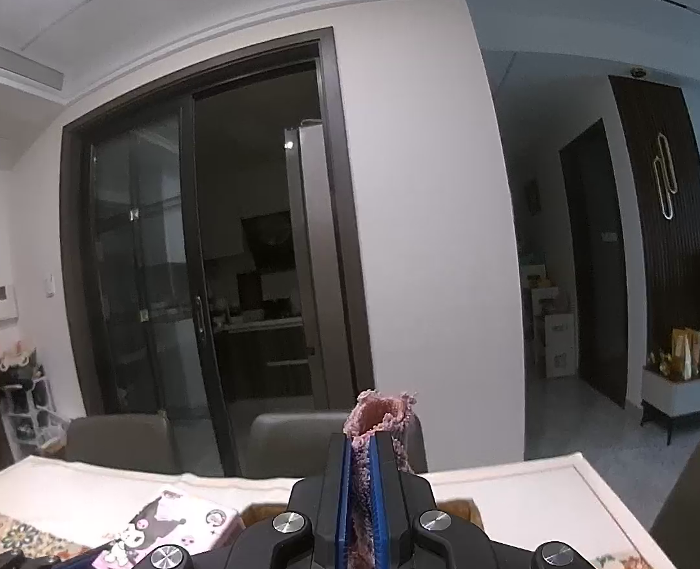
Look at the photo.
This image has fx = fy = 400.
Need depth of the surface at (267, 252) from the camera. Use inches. around 148.8 in
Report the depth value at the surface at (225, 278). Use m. around 3.926 m
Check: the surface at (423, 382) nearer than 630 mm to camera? nope
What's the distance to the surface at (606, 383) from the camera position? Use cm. around 262.2 cm
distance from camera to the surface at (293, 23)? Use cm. around 149.1 cm
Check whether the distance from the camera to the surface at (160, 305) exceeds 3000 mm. nope
